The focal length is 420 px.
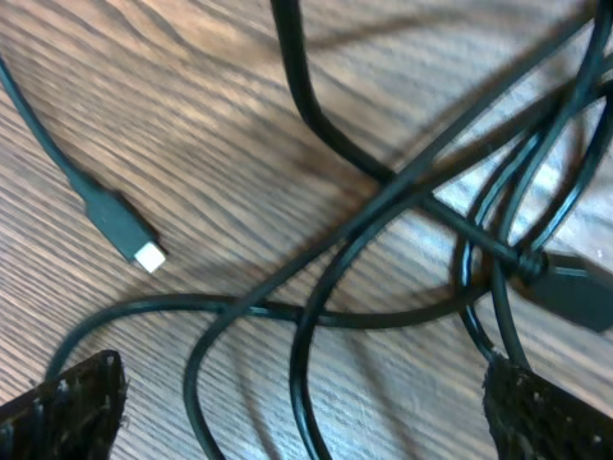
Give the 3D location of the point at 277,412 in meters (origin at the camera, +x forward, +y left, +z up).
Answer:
(0.138, 0.010, -0.061)

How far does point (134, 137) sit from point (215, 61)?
37mm

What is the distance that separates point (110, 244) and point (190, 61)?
2.66 inches

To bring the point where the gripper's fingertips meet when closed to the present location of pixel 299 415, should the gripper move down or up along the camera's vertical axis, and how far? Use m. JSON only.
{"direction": "down", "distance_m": 0.027}

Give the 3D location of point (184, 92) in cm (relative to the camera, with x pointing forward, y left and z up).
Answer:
(13.7, 4.0, 4.5)

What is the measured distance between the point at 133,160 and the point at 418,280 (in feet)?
0.334

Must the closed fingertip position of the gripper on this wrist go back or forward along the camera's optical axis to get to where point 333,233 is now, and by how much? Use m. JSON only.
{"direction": "forward", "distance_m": 0.036}

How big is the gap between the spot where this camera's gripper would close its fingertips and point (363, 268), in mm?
45

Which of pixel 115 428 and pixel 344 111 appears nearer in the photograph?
pixel 115 428

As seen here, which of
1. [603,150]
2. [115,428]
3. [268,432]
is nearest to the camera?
[115,428]

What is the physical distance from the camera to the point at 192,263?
0.458ft

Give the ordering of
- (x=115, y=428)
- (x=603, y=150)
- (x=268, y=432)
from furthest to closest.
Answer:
(x=268, y=432), (x=603, y=150), (x=115, y=428)

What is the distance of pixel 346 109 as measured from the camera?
0.129m

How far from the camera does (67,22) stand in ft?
0.465

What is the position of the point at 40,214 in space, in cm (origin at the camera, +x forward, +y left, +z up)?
(14.7, 9.4, 0.6)

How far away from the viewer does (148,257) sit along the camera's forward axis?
0.138 meters

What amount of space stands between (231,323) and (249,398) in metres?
0.026

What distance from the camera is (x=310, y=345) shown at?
0.135m

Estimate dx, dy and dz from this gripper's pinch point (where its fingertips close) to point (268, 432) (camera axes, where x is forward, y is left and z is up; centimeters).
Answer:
(4.4, 1.3, -3.4)

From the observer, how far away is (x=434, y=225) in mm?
127

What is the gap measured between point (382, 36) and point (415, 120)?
0.091 feet

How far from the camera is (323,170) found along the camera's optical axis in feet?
0.430

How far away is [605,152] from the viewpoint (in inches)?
4.63

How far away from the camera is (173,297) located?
141mm

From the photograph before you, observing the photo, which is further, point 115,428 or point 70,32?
point 70,32

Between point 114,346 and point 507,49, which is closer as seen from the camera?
point 507,49

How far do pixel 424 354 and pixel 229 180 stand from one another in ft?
0.274
